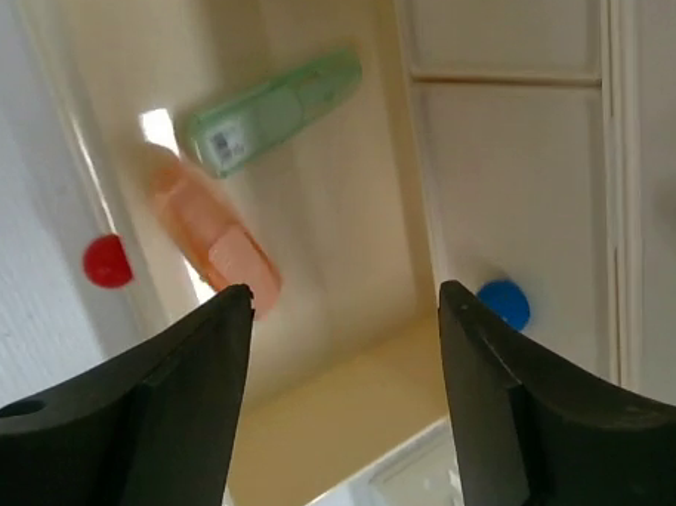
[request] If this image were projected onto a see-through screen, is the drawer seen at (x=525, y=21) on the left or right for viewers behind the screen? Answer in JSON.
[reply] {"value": "left"}
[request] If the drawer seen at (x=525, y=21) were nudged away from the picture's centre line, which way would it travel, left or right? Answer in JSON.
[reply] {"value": "right"}
